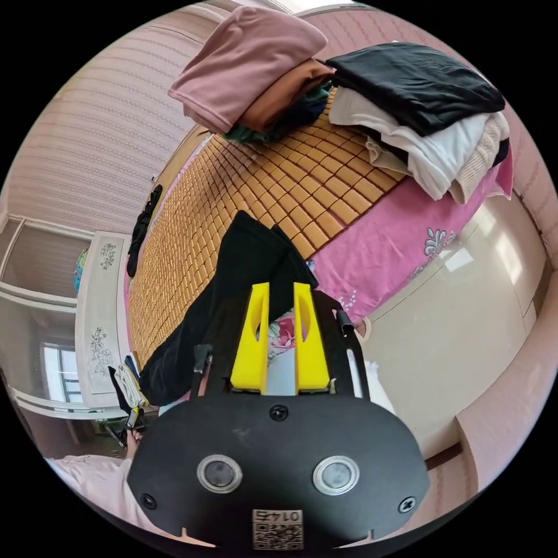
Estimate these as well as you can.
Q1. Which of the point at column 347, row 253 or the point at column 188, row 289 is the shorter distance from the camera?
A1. The point at column 347, row 253.

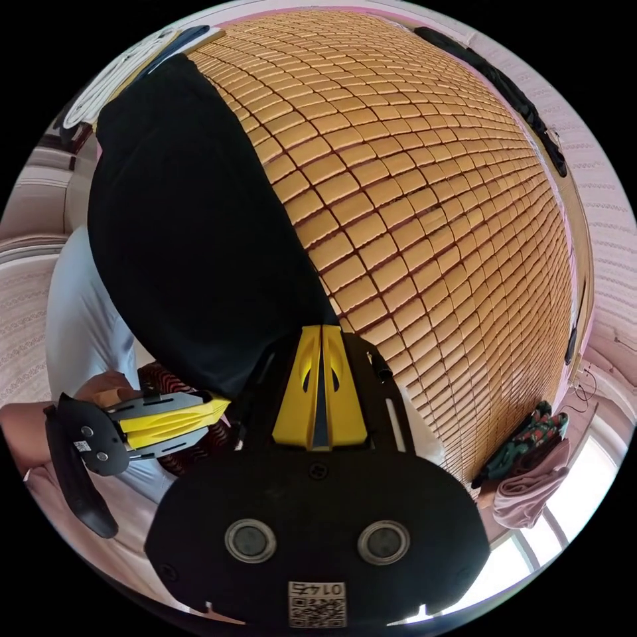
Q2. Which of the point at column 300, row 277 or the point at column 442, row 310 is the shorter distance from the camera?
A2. The point at column 300, row 277.

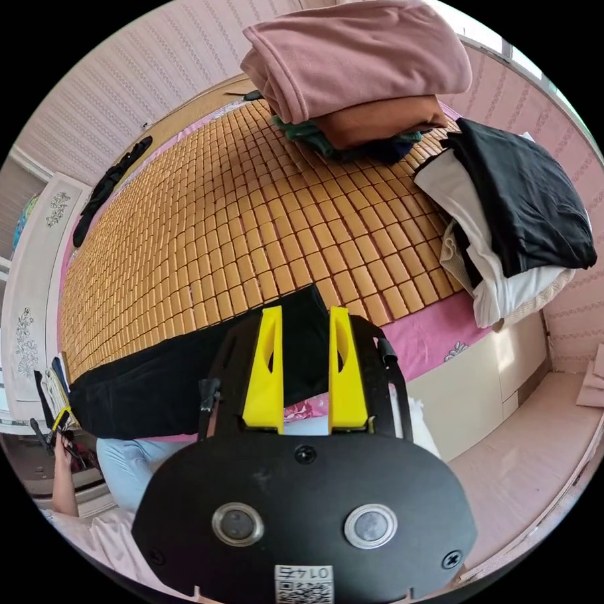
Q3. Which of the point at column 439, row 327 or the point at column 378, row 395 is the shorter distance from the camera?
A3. The point at column 378, row 395.

